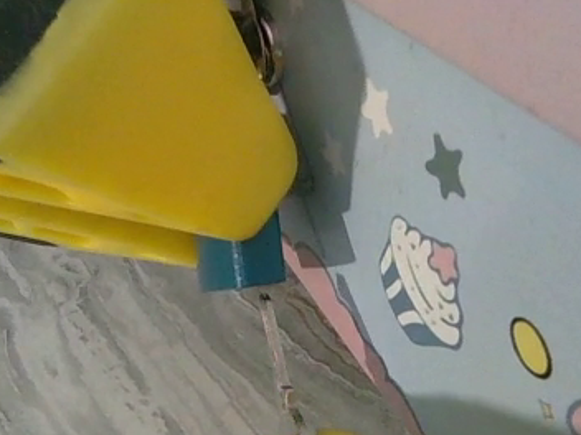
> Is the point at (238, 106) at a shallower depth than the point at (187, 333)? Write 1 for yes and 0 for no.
1
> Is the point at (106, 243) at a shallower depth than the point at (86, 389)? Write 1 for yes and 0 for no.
1
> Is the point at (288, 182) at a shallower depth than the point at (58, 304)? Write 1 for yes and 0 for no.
1
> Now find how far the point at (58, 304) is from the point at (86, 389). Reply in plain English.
The distance from the point at (86, 389) to the point at (58, 304) is 3.3 cm.
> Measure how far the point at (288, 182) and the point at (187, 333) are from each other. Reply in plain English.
Taking depth into account, the point at (288, 182) and the point at (187, 333) are 9.8 cm apart.
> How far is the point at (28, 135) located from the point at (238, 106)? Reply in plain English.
The vector from the point at (28, 135) to the point at (238, 106) has a length of 2.8 cm.
